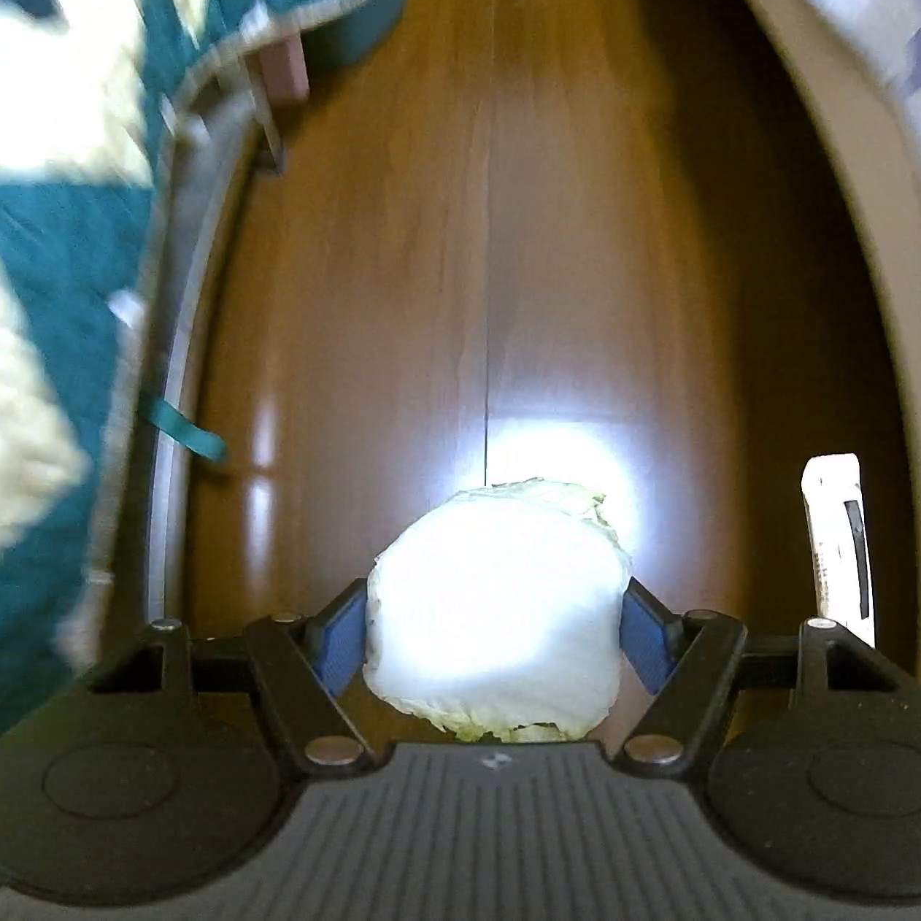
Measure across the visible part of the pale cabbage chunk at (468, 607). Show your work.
Physical size ≈ 6.5 cm
Edge pixels: (368, 600), (620, 618)
Size in pixels = √((620 - 368)² + (618 - 600)²) = 253 px
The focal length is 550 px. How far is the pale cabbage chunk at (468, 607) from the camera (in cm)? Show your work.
Depth = focal length · physical size / size in pixels = 550 · 6.5 / 253 = 14.1 cm
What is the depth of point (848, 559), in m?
0.121
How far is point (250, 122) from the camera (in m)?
0.348
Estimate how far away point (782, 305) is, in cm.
47.6
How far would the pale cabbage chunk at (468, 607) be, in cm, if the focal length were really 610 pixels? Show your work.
Depth = focal length · physical size / size in pixels = 610 · 6.5 / 253 = 15.7 cm
